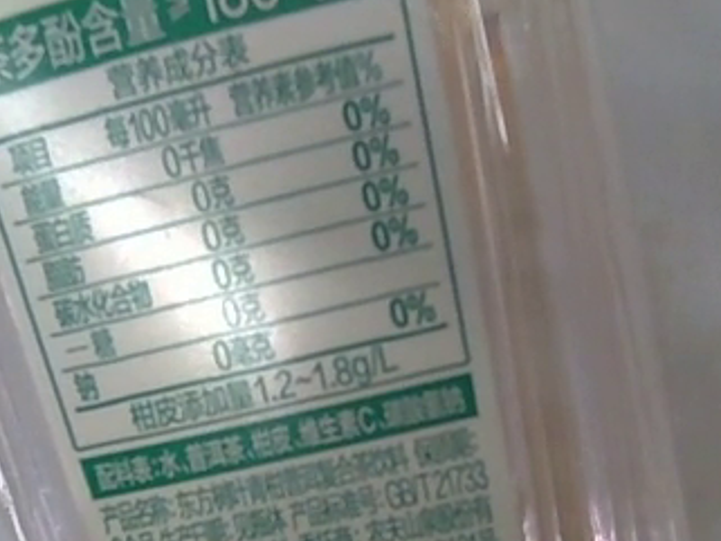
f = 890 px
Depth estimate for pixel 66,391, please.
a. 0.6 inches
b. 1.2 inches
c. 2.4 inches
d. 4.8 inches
c

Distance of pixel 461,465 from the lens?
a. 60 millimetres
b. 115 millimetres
a

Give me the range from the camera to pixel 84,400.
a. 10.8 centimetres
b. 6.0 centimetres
b

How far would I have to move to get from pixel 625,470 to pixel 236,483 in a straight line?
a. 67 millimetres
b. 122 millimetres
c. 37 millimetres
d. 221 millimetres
a

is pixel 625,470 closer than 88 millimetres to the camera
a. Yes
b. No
b

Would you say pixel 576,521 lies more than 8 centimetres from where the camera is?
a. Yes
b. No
a

